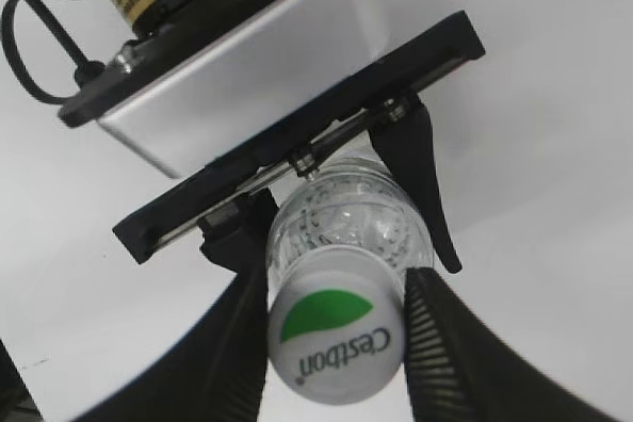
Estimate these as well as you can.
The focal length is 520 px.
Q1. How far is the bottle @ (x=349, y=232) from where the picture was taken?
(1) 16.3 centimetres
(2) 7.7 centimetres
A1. 1

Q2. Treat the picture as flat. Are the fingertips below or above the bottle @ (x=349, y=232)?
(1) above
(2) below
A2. 2

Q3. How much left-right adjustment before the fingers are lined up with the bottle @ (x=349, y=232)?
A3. Right by 0.4 centimetres

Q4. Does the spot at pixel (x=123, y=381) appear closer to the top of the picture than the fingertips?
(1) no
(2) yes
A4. 1

